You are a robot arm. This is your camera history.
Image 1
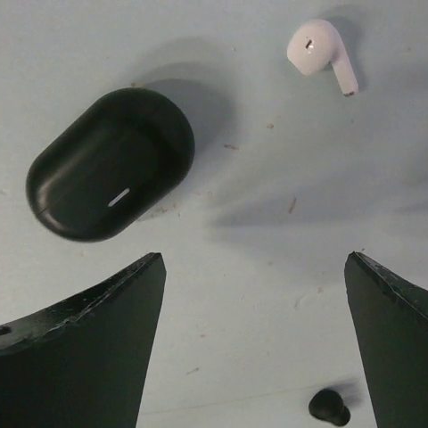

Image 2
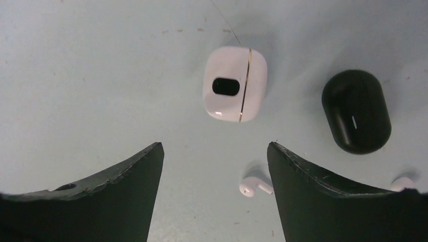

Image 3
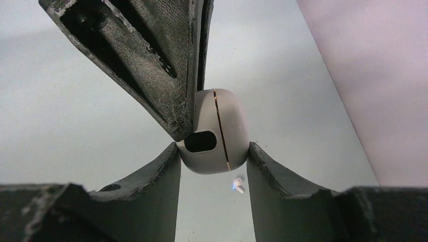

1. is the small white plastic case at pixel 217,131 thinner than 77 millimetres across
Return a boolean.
true
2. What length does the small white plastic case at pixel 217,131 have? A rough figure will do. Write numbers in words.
fifty-one millimetres
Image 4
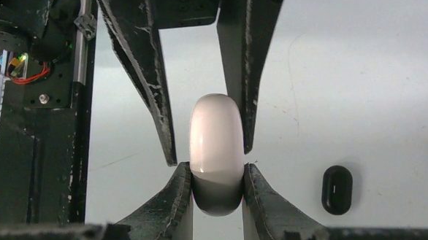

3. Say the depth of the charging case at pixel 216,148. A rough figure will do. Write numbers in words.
one hundred twenty-three millimetres
